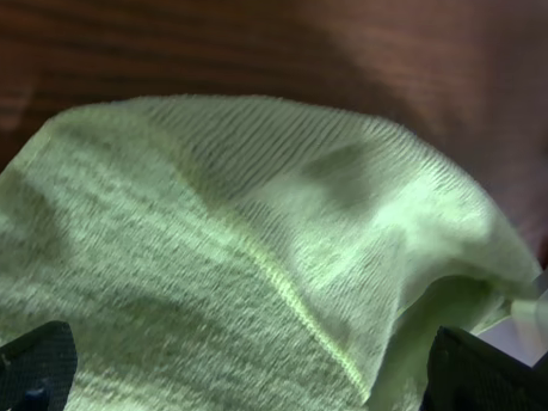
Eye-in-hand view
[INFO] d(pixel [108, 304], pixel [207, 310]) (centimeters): 3
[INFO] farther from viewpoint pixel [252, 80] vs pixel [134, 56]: pixel [252, 80]
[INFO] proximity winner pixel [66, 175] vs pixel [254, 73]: pixel [66, 175]
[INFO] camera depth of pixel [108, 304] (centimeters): 12
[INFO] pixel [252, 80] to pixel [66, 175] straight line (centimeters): 7
